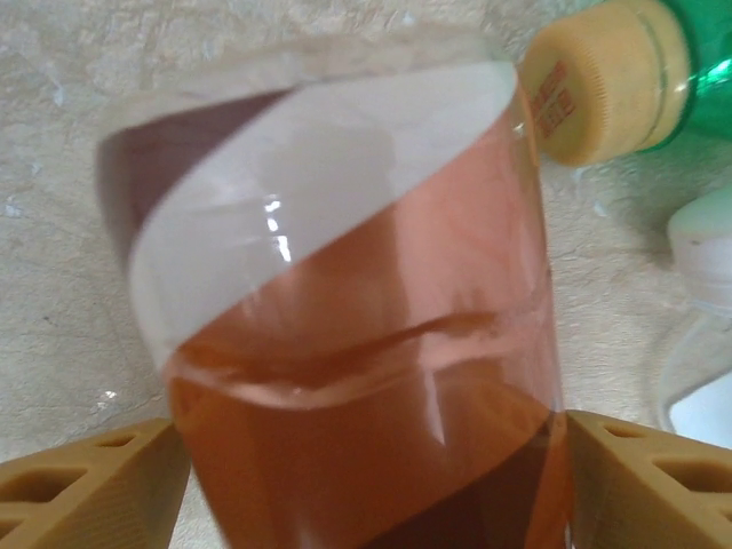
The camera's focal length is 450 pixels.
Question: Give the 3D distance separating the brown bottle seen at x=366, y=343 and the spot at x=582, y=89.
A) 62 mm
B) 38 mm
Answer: A)

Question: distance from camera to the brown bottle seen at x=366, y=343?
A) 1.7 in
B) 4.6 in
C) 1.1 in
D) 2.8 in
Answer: D)

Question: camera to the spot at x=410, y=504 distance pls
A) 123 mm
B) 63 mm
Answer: B)

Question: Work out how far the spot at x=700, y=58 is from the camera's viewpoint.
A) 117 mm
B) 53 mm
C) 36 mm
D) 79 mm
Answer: D)

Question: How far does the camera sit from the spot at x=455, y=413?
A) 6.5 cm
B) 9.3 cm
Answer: A)

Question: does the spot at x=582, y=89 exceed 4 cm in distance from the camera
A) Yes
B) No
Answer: A)

